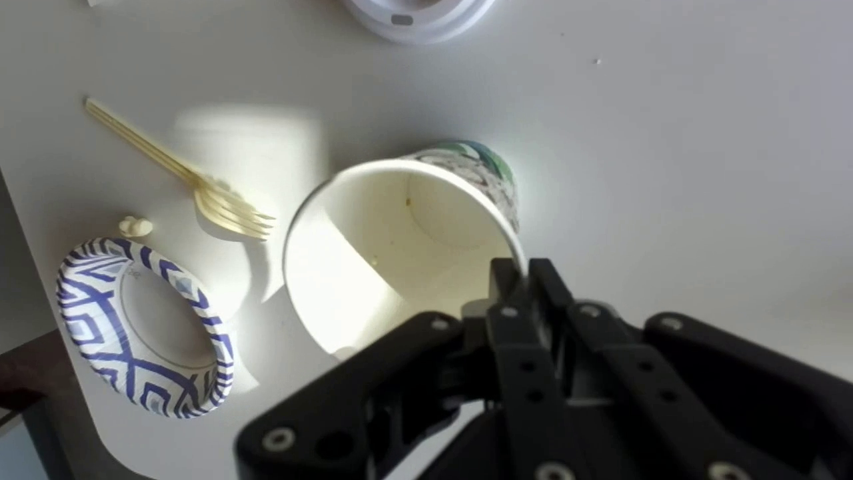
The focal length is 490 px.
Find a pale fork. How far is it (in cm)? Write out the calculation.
Location: (186, 175)
Edge pixels: (87, 112), (267, 236)
Size in pixels = sqrt((267 - 87)**2 + (236 - 112)**2) = 219 px
Physical size ~ 15.1 cm
Depth = focal length * physical size / size in pixels = 490 * 15.1 / 219 = 33.8 cm
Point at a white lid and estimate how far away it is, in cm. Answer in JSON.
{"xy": [427, 28], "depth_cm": 23.5}
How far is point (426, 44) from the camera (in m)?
0.247
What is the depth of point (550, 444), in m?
0.075
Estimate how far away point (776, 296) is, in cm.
24.5
